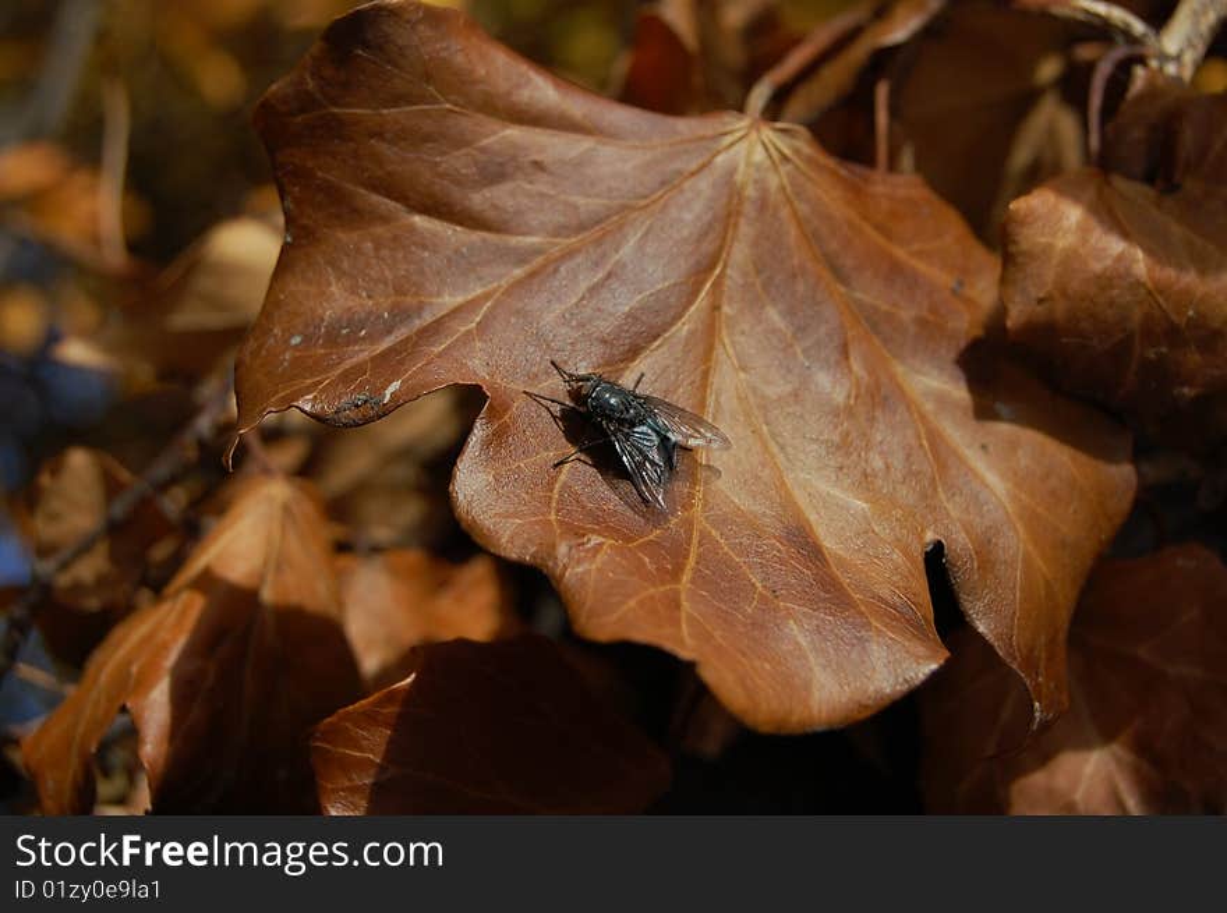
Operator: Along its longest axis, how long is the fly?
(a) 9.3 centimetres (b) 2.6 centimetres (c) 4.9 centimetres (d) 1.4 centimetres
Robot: (d)
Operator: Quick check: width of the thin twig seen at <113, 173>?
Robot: 0.3 centimetres
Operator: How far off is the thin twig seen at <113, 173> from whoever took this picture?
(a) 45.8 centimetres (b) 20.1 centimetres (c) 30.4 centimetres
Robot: (b)
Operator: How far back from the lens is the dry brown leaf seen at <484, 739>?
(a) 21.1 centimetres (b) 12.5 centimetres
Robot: (b)
